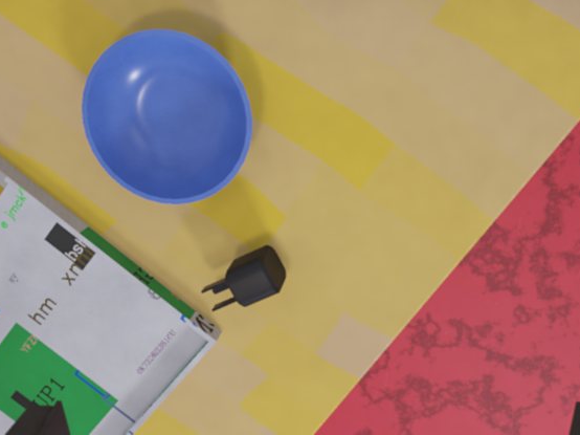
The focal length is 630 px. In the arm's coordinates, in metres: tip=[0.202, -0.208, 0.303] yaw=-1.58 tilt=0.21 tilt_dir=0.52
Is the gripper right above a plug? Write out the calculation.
Plug: at (251, 278)
Spot straight below the gripper: (376, 147)
Offset right in the image ~ -0.067 m
Offset up in the image ~ -0.069 m
Image right, in the arm's axes = (cos(yaw), sin(yaw)) = (cos(-1.58), sin(-1.58)) = (-0.009, -1.000)
Image up, in the arm's axes = (-sin(yaw), cos(yaw)) = (1.000, -0.009)
Move = offset right * image right + offset up * image up = -0.067 * (-0.009, -1.000) + (-0.069) * (1.000, -0.009) = (-0.068, 0.068) m
Target = tip + move = (0.202, -0.208) + (-0.068, 0.068) = (0.134, -0.140) m
Distance to move = sqrt((-0.068)**2 + 0.068**2) = 0.096 m
Lined up (within 0.02 m)? 0.096 >= 0.02, so no
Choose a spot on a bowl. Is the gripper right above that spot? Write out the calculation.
Bowl: at (166, 116)
Spot straight below the gripper: (376, 147)
Offset right in the image ~ -0.119 m
Offset up in the image ~ 0.017 m
Image right, in the arm's axes = (cos(yaw), sin(yaw)) = (cos(-1.58), sin(-1.58)) = (-0.009, -1.000)
Image up, in the arm's axes = (-sin(yaw), cos(yaw)) = (1.000, -0.009)
Move = offset right * image right + offset up * image up = -0.119 * (-0.009, -1.000) + 0.017 * (1.000, -0.009) = (0.018, 0.119) m
Target = tip + move = (0.202, -0.208) + (0.018, 0.119) = (0.220, -0.089) m
Distance to move = sqrt(0.018**2 + 0.119**2) = 0.120 m
Lined up (within 0.02 m)? 0.120 >= 0.02, so no
